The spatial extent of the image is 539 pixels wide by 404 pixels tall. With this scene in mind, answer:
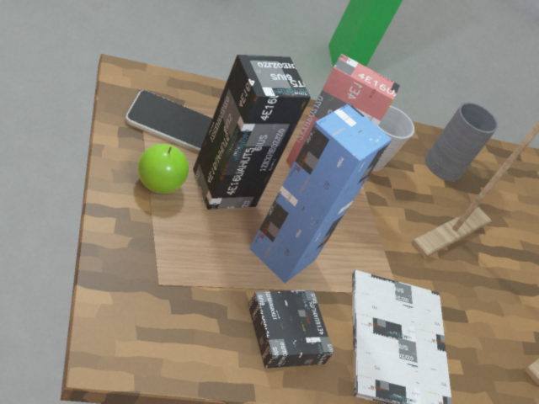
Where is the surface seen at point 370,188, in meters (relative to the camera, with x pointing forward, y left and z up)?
(1.130, -0.151, 0.019)

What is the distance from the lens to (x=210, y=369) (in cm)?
84.1

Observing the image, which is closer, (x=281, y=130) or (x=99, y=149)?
(x=281, y=130)

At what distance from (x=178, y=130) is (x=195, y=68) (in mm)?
1575

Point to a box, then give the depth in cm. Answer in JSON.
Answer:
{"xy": [290, 328], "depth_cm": 87.7}

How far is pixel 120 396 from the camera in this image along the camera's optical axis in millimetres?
793

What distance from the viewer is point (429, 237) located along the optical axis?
3.562 feet

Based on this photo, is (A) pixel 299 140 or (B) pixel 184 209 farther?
(A) pixel 299 140

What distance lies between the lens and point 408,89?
9.653 ft

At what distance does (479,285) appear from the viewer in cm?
107.3

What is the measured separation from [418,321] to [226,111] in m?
0.36

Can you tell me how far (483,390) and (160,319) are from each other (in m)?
0.42

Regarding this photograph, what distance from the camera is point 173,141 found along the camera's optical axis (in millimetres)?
1049

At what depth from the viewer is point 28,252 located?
1895mm

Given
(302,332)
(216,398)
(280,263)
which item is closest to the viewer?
(216,398)

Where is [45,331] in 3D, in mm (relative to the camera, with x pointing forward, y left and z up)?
(1771, 524, -302)

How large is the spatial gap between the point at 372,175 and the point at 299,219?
296mm

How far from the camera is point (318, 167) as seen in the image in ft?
2.74
